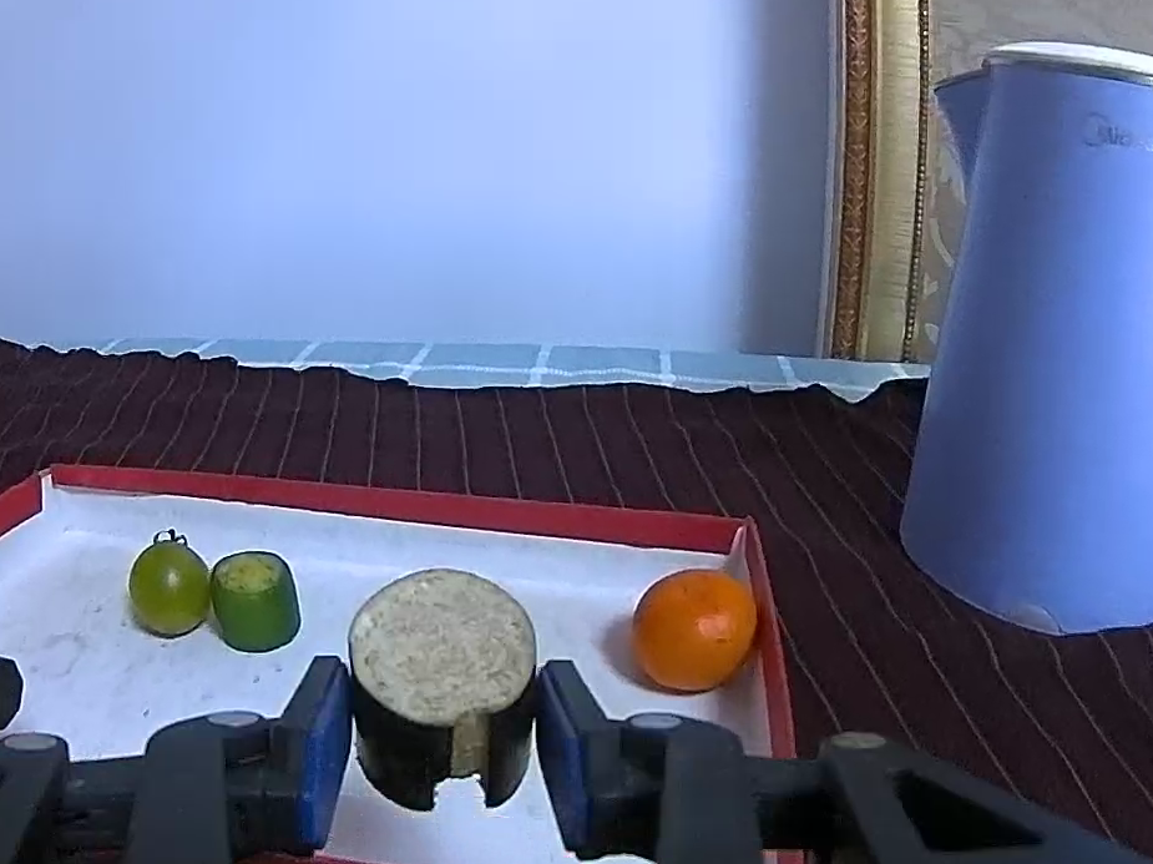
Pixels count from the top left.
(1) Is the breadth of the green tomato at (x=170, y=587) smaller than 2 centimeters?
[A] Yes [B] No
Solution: B
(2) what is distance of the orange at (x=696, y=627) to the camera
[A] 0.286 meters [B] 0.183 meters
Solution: A
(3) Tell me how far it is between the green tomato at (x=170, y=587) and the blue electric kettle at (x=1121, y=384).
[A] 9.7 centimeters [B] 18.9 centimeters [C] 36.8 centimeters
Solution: C
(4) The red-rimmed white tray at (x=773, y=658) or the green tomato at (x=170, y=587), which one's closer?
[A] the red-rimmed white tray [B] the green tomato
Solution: A
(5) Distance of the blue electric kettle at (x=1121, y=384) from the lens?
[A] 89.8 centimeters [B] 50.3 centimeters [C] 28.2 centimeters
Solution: C
